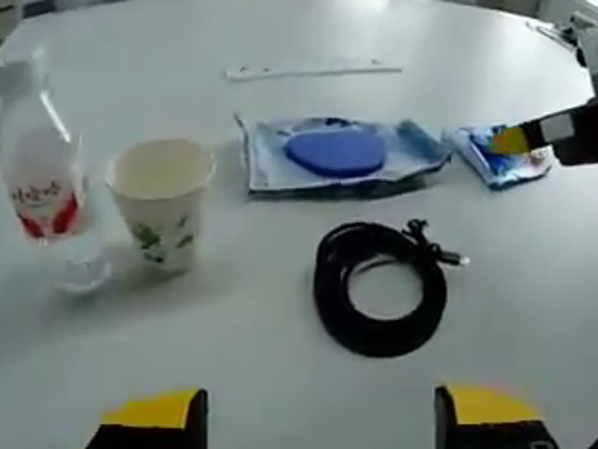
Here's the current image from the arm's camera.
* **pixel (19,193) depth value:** 19 cm
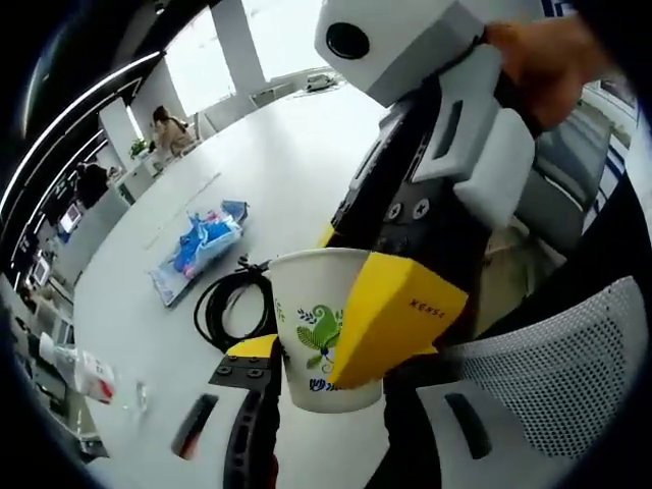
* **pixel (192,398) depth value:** 15 cm
